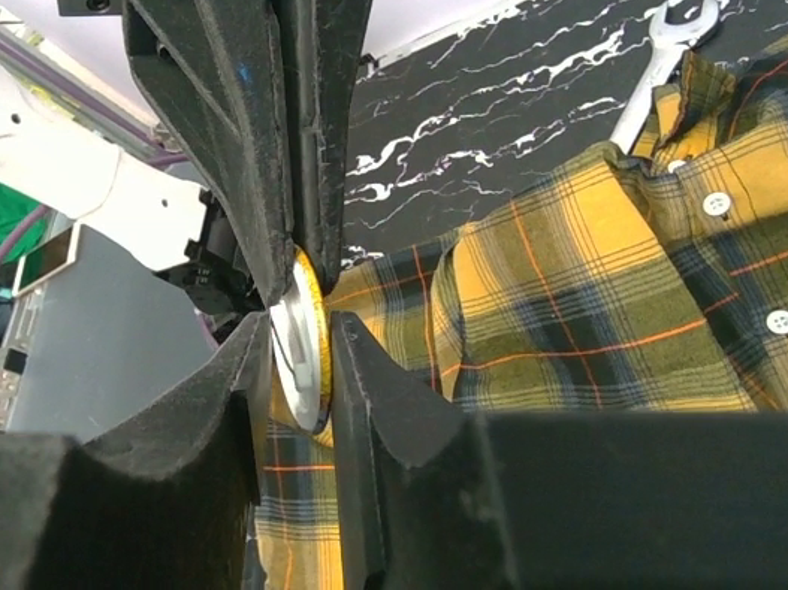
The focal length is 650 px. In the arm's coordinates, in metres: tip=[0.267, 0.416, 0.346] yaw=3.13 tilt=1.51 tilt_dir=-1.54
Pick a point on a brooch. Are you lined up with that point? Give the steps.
Brooch: at (295, 348)
Where the gripper would land if lowered straight down: (627, 540)
Gap right in the picture: about 0.007 m (measured parallel to the ground, though from here the point appears left of the landing spot)
Gap up in the picture: about -0.011 m (measured parallel to the ground, though from here the point appears above the landing spot)
Picture right, in the arm's axes = (cos(yaw), sin(yaw)) = (cos(3.13), sin(3.13)) = (-1.000, 0.012)
Picture up, in the arm's axes = (-sin(yaw), cos(yaw)) = (-0.012, -1.000)
Move = gap right * picture right + gap up * picture up = 0.007 * (-1.000, 0.012) + (-0.011) * (-0.012, -1.000) = (-0.007, 0.011) m
Goal = tip + move = (0.267, 0.416) + (-0.007, 0.011) = (0.260, 0.427) m
Distance to move = sqrt((-0.007)^2 + 0.011^2) = 0.013 m
Lined up (within 0.02 m)? 0.013 < 0.02, so yes
